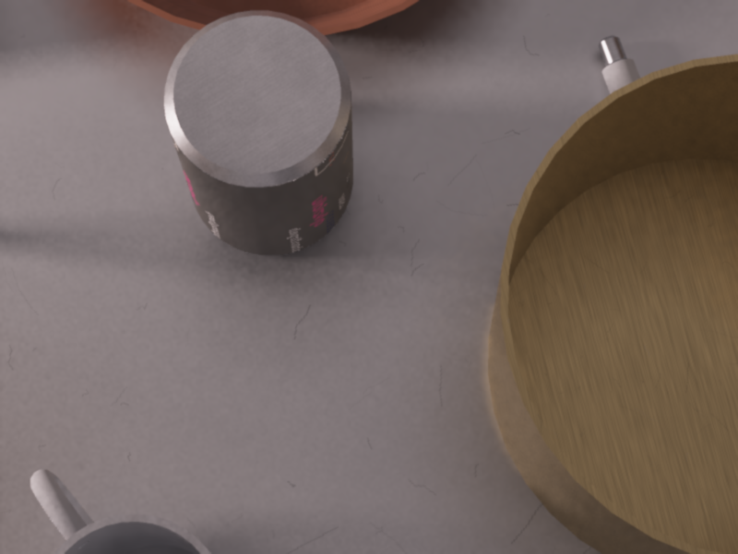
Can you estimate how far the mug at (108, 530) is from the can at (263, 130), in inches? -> 6.5 inches
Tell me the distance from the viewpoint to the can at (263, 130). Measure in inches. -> 26.8 inches
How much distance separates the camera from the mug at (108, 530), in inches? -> 26.5 inches
